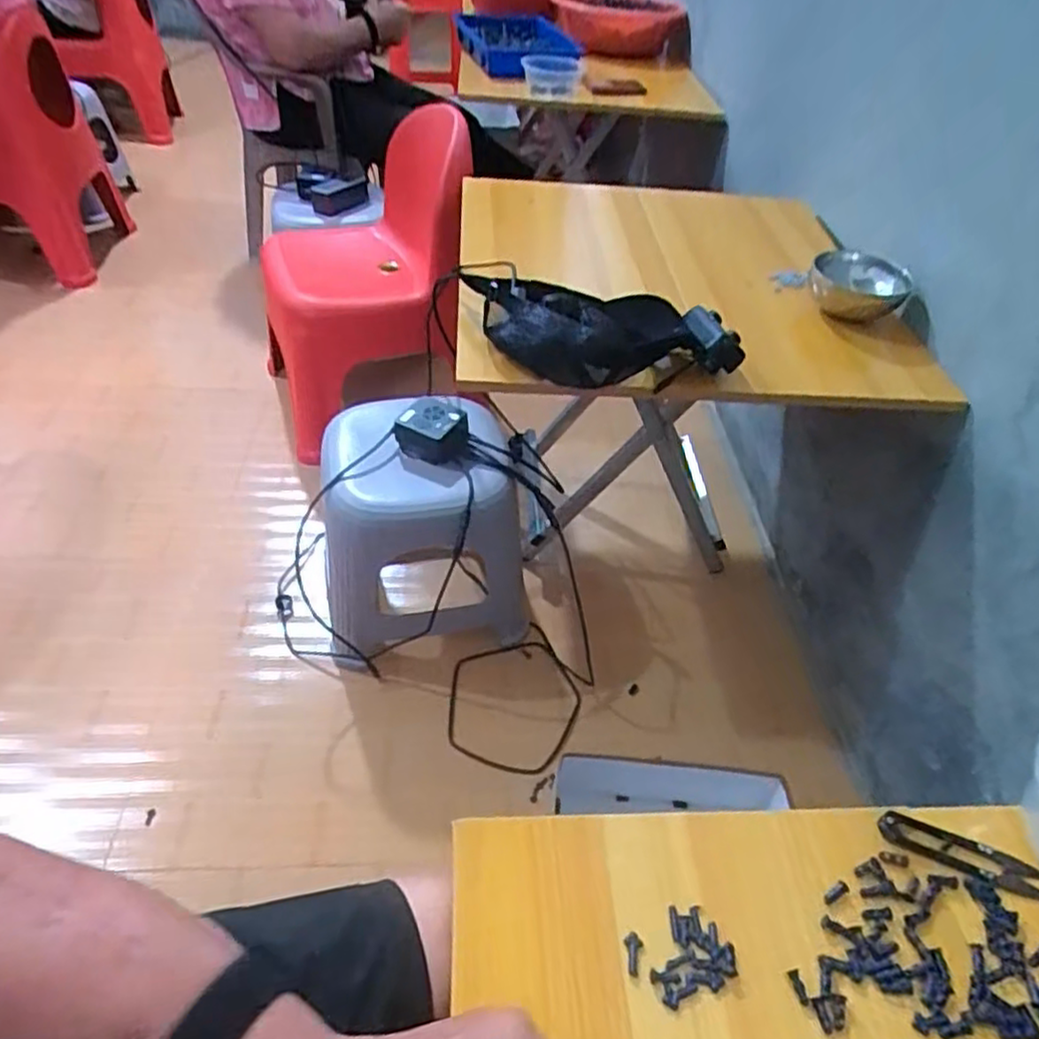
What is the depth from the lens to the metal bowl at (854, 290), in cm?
90.7
